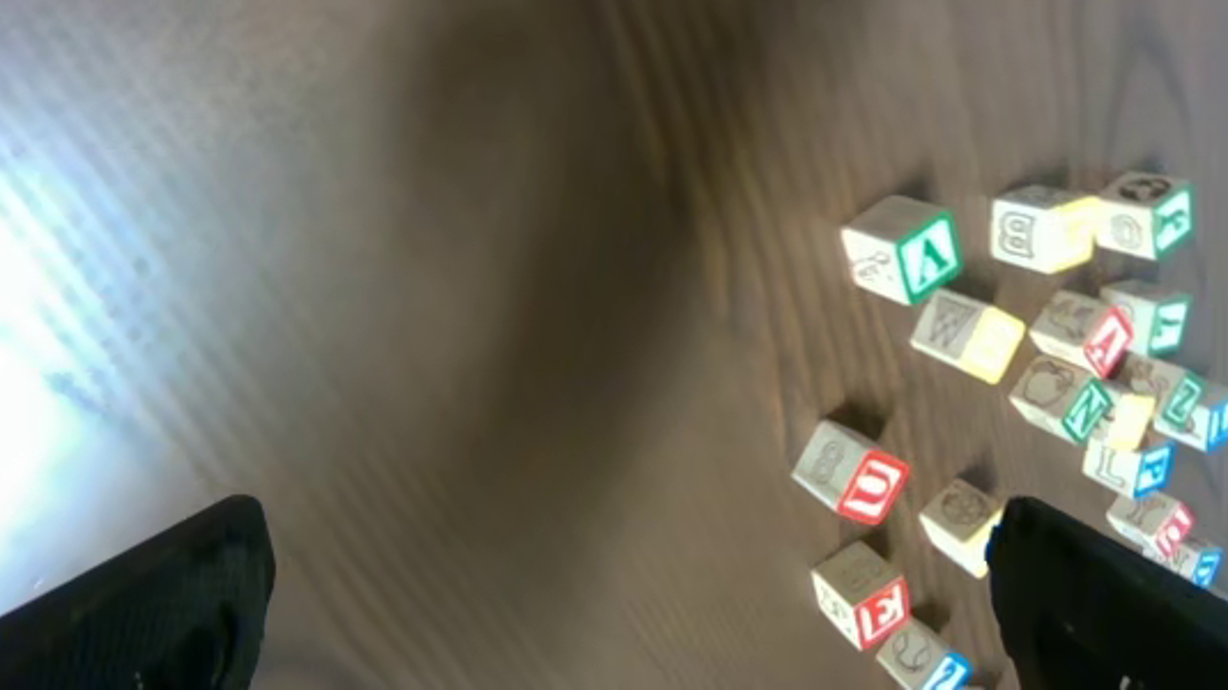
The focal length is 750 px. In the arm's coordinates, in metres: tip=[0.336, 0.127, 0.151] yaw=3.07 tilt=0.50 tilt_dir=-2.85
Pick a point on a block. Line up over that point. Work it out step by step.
Block: pixel (902, 249)
Going straight down, the gripper lands at: (388, 253)
Offset right in the image ≈ 0.184 m
Offset up in the image ≈ -0.010 m
Image right, in the arm's axes = (cos(yaw), sin(yaw)) = (cos(3.07), sin(3.07)) = (-0.997, 0.072)
Image up, in the arm's axes = (-sin(yaw), cos(yaw)) = (-0.072, -0.997)
Move = offset right × image right + offset up × image up = 0.184 × (-0.997, 0.072) + (-0.010) × (-0.072, -0.997) = (-0.183, 0.023) m
Goal = tip + move = (0.336, 0.127) + (-0.183, 0.023) = (0.153, 0.150) m
Distance to move = √((-0.183)² + 0.023²) = 0.184 m
Lined up before the move (within 0.02 m)? 0.184 ≥ 0.02, so no
